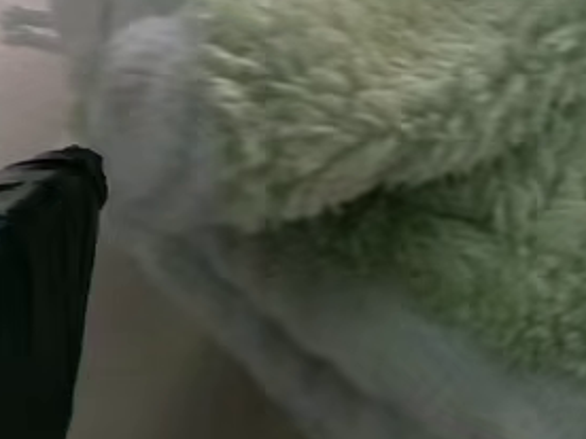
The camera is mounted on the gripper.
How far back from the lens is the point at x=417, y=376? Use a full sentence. The z-distance from the camera to the point at x=417, y=376 is 77 millimetres.
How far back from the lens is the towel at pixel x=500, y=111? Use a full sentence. The z-distance from the camera to the towel at pixel x=500, y=111 is 73 millimetres.
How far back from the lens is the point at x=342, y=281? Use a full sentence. The z-distance from the camera to the point at x=342, y=281 is 79 millimetres.
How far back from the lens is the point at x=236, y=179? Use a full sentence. The z-distance from the camera to the point at x=236, y=179 is 64 millimetres.
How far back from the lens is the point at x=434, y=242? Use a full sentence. The z-distance from the camera to the point at x=434, y=242 is 75 millimetres.
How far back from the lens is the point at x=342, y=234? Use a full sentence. The z-distance from the camera to the point at x=342, y=234 is 78 millimetres.
